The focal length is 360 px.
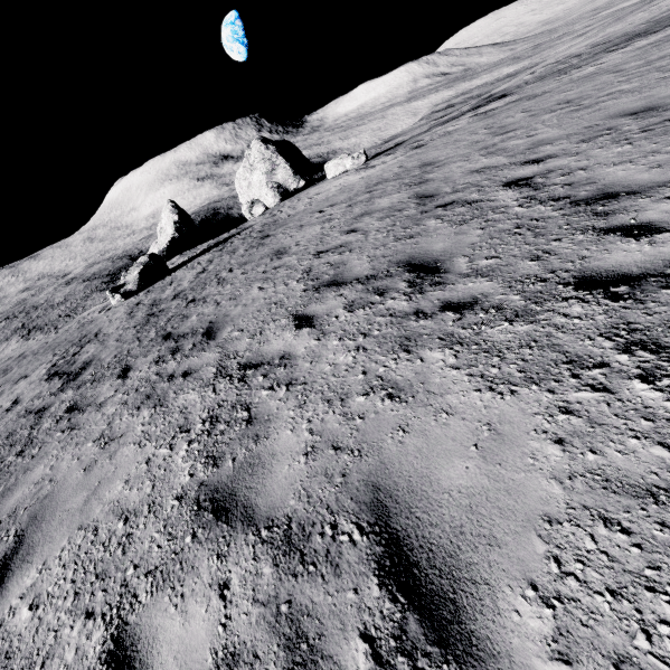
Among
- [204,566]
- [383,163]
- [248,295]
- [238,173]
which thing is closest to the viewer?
[204,566]

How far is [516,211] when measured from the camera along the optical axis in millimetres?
5552

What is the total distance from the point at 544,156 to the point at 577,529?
7595mm

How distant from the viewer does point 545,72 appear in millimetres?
18876

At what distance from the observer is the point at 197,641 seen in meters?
2.18

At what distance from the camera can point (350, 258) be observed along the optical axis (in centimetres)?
697

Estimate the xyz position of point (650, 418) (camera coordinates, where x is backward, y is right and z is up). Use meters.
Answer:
(-2.17, 1.92, -0.51)

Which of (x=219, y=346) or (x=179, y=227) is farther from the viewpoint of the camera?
(x=179, y=227)

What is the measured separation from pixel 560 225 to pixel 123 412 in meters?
6.71

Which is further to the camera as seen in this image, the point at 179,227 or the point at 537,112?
the point at 179,227

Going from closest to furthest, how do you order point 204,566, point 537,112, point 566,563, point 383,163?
point 566,563 < point 204,566 < point 537,112 < point 383,163

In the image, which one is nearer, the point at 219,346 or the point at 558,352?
the point at 558,352

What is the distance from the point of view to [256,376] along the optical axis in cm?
461

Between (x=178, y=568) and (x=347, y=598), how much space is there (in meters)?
1.41

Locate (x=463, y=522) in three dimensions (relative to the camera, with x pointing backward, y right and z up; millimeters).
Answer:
(-2111, 761, -1110)

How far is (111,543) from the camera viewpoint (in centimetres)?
318

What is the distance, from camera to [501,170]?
759cm

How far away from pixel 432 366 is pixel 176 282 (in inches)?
530

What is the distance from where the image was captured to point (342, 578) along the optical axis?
213cm

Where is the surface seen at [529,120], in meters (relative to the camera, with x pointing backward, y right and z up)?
(-10.39, 5.63, 6.21)

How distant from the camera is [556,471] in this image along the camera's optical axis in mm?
2141

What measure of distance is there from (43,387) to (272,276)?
20.9 feet

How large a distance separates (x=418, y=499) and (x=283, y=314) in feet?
13.7
